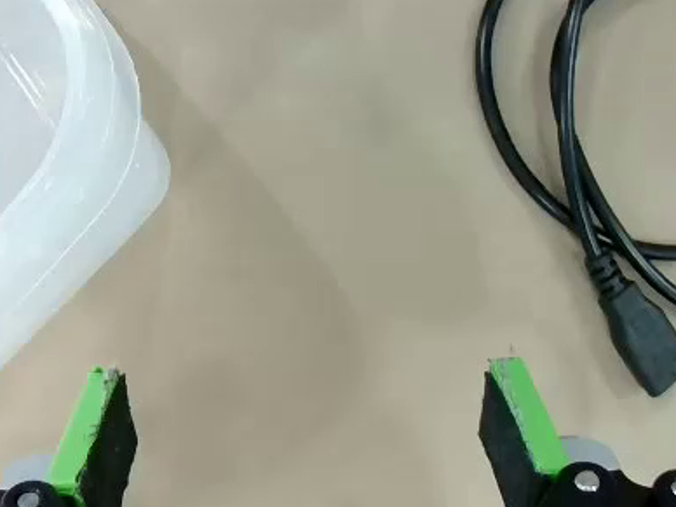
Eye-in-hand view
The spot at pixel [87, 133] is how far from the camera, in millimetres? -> It's 138 millimetres away.
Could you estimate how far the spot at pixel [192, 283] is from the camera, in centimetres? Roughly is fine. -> I'd say 25 centimetres.
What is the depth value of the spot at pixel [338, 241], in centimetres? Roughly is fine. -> 25 centimetres or so.
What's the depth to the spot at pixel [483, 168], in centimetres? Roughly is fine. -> Roughly 24 centimetres.
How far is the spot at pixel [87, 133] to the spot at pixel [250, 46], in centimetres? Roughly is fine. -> Roughly 13 centimetres.
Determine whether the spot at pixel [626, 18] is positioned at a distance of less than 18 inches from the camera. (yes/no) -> Yes.
